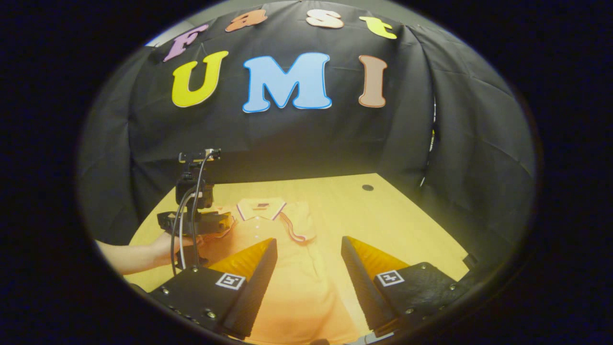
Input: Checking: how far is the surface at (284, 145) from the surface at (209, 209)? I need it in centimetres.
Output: 40.9
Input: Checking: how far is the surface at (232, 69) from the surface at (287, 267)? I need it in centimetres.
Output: 79.5
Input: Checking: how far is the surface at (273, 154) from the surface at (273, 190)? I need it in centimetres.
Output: 17.0
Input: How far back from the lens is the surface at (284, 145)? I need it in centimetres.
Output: 61.5
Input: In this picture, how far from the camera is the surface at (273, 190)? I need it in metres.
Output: 0.620
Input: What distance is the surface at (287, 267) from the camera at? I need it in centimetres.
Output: 28.8
